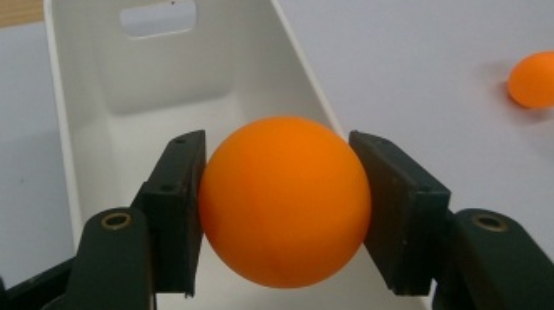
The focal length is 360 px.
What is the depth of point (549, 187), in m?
0.240
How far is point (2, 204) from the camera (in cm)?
21.1
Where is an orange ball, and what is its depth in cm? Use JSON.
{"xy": [286, 190], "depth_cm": 8.0}
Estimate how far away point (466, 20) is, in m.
0.313
